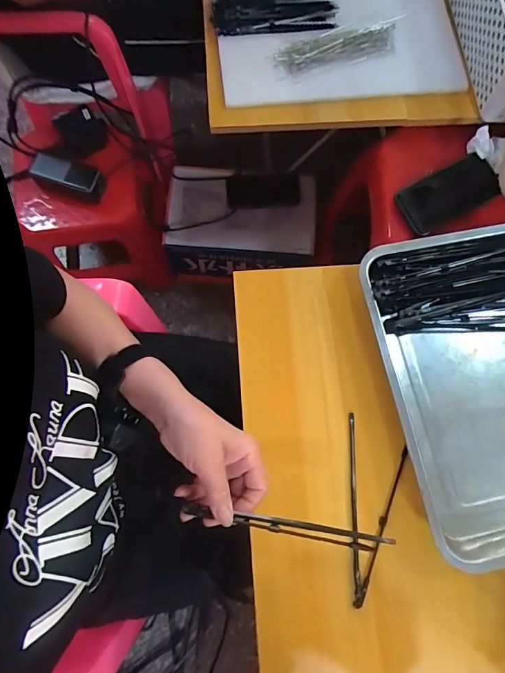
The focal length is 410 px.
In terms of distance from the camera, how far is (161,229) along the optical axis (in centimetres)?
85.7

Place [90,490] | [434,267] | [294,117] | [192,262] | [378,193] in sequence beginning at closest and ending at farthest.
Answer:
[90,490] → [434,267] → [294,117] → [378,193] → [192,262]

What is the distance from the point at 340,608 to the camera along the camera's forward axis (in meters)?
0.410

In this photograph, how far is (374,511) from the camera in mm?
428

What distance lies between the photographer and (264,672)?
15.52 inches

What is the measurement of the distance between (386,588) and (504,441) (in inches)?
8.27

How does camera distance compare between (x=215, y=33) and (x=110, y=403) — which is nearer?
(x=110, y=403)

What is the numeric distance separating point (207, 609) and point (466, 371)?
29.88 inches

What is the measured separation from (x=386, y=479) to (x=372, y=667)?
174 mm

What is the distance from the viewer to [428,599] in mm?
411

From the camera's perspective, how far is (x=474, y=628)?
40.6 cm

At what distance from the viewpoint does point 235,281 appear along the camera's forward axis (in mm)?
483

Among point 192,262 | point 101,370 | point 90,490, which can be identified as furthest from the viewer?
point 192,262

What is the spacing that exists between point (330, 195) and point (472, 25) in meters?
0.334

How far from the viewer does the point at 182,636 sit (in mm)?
863

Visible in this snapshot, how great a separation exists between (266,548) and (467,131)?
2.122ft

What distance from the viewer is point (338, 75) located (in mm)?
615

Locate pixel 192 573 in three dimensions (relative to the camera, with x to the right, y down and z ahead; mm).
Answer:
(-76, 301, 520)

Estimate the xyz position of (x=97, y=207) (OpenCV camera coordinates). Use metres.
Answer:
(-0.304, -0.253, 0.795)

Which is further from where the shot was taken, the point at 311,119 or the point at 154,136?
the point at 154,136

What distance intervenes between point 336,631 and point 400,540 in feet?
0.353

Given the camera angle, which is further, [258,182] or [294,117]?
[258,182]

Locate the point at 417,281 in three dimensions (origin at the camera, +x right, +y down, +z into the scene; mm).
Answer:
(187, -62, 456)
